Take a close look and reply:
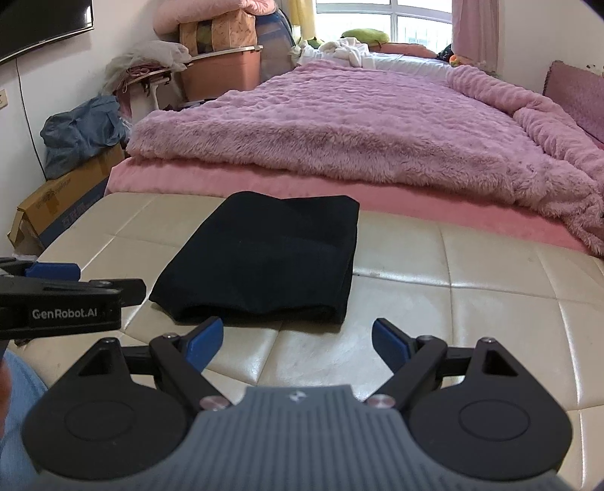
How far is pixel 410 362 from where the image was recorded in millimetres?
75

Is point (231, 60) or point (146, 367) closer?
point (146, 367)

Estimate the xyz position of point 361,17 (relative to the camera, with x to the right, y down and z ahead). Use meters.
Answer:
(0.593, -2.269, 1.952)

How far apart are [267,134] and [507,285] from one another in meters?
0.506

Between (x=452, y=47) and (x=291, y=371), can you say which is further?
(x=452, y=47)

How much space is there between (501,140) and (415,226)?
545mm

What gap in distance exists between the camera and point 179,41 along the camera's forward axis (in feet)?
4.878

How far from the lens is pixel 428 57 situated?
5.905 feet

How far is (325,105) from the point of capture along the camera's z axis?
76.0cm

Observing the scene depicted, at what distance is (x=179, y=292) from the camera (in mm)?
317

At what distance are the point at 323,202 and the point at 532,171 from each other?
451 mm

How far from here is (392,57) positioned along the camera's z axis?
5.670 feet

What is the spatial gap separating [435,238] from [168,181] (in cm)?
57.4

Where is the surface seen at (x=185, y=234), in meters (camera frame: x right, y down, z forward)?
(-0.196, -0.034, 0.462)

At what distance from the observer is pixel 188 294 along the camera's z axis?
0.314 m

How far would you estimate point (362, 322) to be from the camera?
0.310 meters

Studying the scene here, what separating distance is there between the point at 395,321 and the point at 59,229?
1.398 metres

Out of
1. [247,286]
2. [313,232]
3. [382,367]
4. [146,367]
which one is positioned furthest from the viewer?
[313,232]

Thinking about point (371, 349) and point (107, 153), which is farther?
point (107, 153)

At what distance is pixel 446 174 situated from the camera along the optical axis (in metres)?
0.451

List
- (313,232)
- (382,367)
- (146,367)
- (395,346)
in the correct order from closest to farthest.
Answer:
(146,367) → (395,346) → (382,367) → (313,232)

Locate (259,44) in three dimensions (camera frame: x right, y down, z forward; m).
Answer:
(-0.313, -1.637, 1.755)

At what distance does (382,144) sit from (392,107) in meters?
0.437
